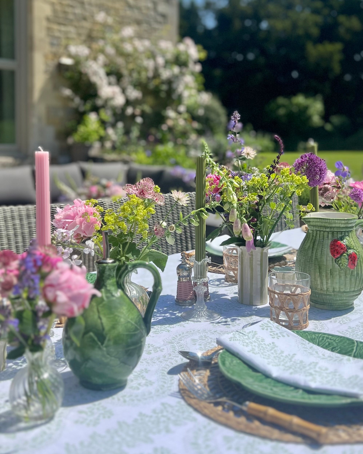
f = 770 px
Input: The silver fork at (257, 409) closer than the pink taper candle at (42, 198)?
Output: yes
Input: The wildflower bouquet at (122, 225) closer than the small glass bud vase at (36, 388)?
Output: no
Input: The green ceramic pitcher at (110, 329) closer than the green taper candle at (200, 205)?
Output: yes
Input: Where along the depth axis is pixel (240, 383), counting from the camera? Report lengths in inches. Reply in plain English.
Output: From where the picture was taken, pixel (240, 383) is about 42.8 inches away.
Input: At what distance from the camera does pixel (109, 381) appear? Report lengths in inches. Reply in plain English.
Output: Pixel (109, 381) has a depth from the camera of 43.7 inches.
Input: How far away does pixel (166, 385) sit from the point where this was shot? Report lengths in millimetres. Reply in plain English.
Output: Measured from the camera, pixel (166, 385) is 1143 millimetres away.
